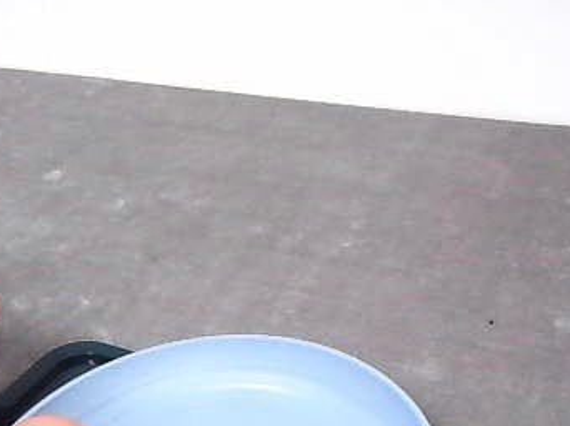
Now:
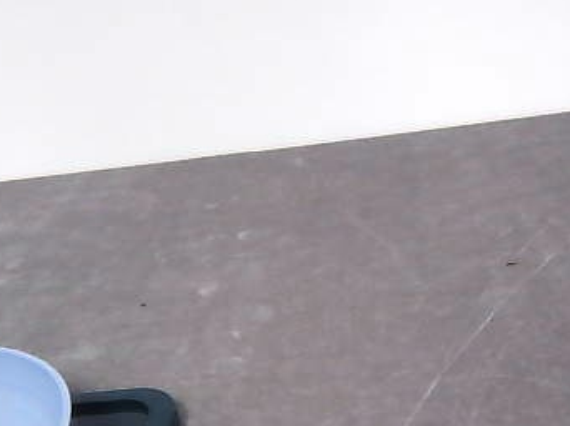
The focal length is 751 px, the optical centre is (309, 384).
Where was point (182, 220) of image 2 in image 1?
[538, 213]
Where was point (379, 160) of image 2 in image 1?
out of view
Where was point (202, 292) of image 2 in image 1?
[558, 324]
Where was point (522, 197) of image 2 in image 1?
out of view
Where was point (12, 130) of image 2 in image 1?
[374, 55]
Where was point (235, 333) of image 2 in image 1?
out of view
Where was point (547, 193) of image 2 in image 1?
out of view
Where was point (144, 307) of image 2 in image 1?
[493, 326]
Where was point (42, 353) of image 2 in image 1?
[385, 355]
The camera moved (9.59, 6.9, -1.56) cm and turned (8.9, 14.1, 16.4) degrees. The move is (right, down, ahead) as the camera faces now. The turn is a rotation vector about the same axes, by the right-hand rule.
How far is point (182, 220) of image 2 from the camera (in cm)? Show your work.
Match in image 1: (538, 213)
Lens distortion: small
Without the rotation = (538, 213) rotated by (-8.9, -14.1, -16.4) degrees = (308, 307)
Parallax in x = 308 - 182 = 126 px
Pixels from centre = 308 - 309 = -1 px
Depth = (focal length × move right - pixels from centre × move ahead) / parallax = (751 × 9.59 - (-1) × (-1.56)) / 126 = (7202.09 - 1.56) / 126 = 7200.53 / 126 = 57.1 cm
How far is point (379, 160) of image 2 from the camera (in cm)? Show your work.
Match in image 1: out of view, so can't triangulate
Depth ≈ 63.7 cm
